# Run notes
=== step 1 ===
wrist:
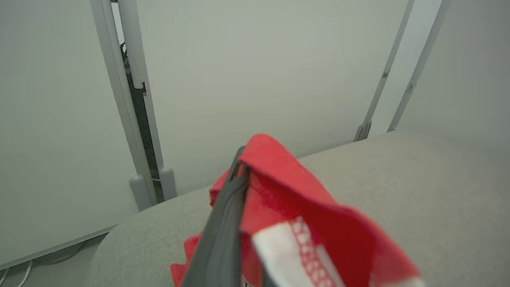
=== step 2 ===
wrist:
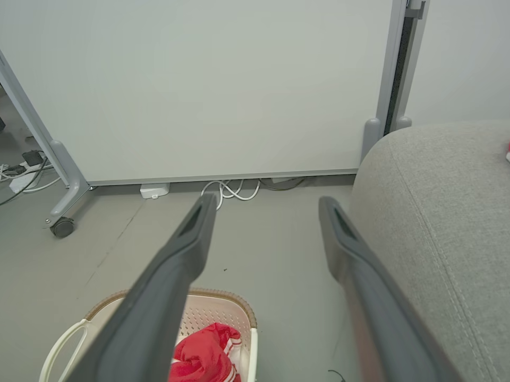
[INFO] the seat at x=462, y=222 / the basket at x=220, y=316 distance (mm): 399
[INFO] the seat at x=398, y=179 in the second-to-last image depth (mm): 437
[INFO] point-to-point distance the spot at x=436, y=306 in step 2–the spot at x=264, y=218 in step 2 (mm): 580
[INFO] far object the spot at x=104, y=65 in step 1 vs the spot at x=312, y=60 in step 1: spot at x=312, y=60 in step 1
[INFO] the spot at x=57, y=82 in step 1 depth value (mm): 362
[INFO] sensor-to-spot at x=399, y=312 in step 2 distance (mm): 59
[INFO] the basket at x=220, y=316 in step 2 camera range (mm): 467
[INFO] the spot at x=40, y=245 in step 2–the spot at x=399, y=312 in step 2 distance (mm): 1035
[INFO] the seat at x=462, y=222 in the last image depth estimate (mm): 240
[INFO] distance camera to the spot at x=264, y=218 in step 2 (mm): 776
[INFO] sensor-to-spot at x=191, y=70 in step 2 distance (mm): 644
